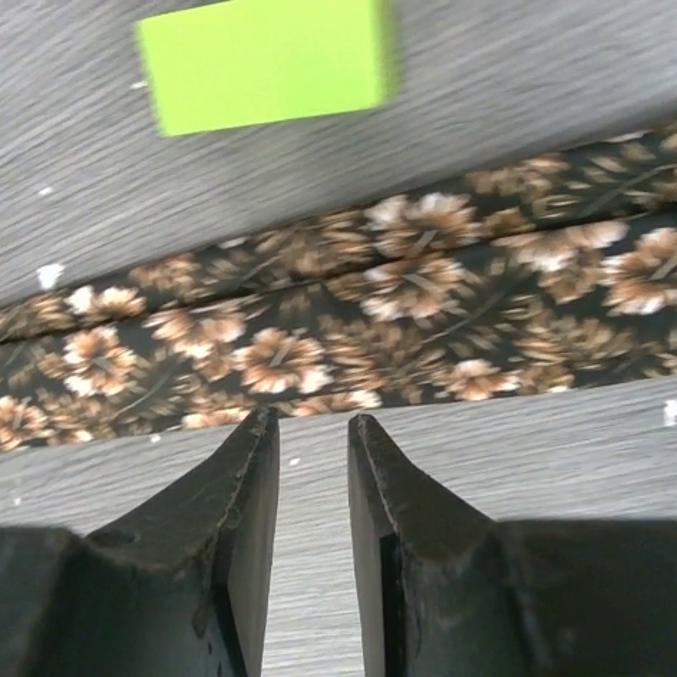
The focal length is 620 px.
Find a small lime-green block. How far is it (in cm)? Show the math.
Pixel: (253, 60)
Edge pixels: (147, 75), (391, 42)
Apparent size = √((391 - 147)² + (75 - 42)²) = 246 px
Physical size ≈ 5.2 cm
Depth = focal length × physical size / apparent size = 620 × 5.2 / 246 = 13.1 cm
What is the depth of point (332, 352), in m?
0.172
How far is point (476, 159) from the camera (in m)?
0.148
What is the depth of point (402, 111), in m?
0.147
